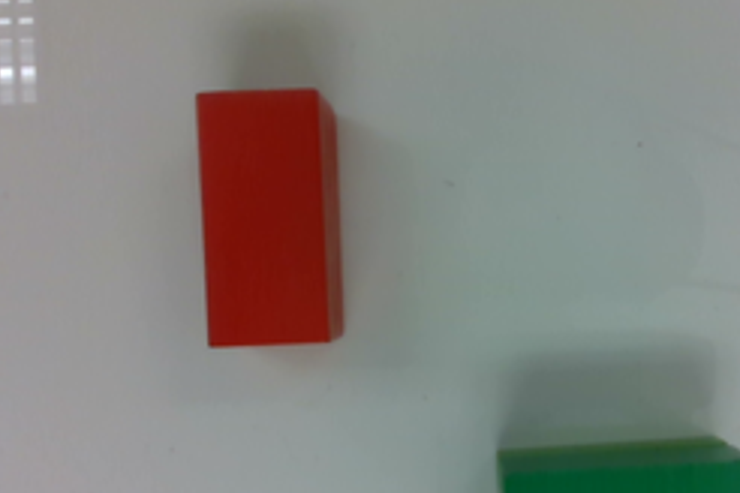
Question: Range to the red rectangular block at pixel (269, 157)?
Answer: Looks like 21.5 cm.

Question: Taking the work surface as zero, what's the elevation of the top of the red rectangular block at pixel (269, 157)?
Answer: Its top is 2.9 cm up.

